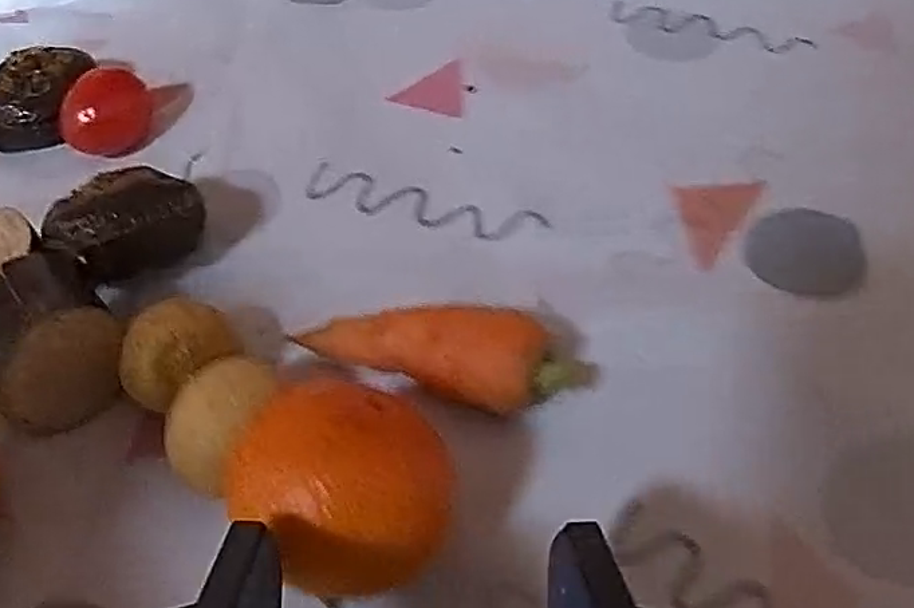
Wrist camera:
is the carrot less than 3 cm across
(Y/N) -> Y.
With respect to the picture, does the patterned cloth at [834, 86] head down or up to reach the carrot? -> Down.
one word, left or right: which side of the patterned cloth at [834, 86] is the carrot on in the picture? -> Left.
